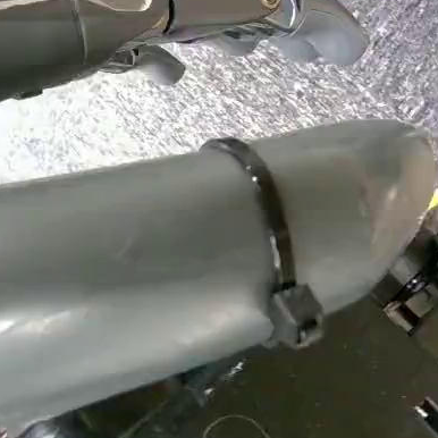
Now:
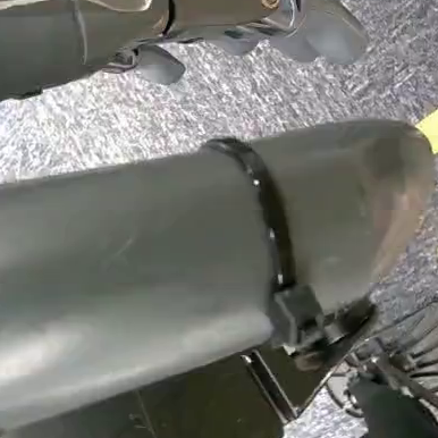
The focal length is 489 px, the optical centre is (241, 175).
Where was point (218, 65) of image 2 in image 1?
[260, 117]
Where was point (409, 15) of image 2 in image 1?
out of view
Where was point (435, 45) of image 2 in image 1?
out of view
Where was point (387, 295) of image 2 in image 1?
out of view
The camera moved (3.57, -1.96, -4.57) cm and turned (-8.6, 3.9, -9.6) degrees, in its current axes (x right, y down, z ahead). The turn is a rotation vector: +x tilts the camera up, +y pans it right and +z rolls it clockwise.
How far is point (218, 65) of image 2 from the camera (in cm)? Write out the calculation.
Same point in image 1: (260, 117)
Lens distortion: small
Without the rotation = (260, 117) rotated by (8.6, -3.9, 9.6) degrees = (243, 42)
Disparity in x = 243 - 218 = 25 px
Pixels from centre = 243 - 241 = 2 px
Depth = (focal length * move right - pixels from centre * move ahead) / disparity = (489 * 3.57 - 2 * (-4.57)) / 25 = (1745.73 - (-9.14)) / 25 = 1754.87 / 25 = 70.2 cm
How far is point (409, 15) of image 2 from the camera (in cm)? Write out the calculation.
Same point in image 1: out of view, so can't triangulate
Depth by eye ~ 58.8 cm
